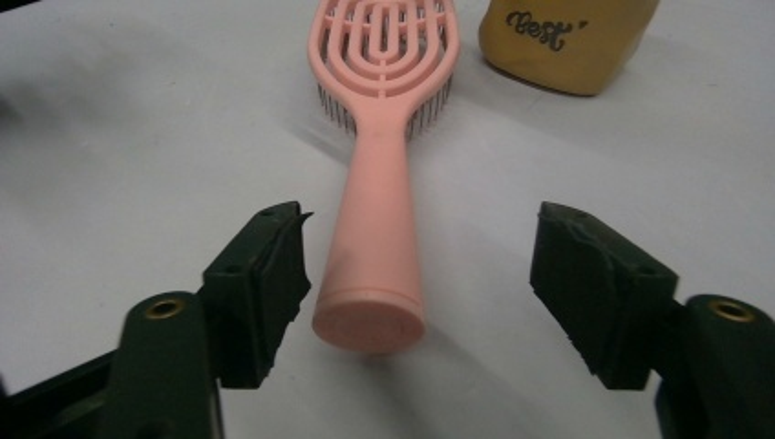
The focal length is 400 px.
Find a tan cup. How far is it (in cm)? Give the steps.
Position in the image: (560, 42)
Edge pixels: (481, 47), (635, 47)
Apparent span = 635 - 481 = 154 px
Real span ≈ 7.5 cm
Distance from the camera = focal length × real span / apparent span = 400 × 7.5 / 154 = 19.5 cm
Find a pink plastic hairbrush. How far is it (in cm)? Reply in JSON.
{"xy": [382, 48], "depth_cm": 19.3}
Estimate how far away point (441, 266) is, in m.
0.15
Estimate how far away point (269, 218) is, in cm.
9.1
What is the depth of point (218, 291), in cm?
6.9
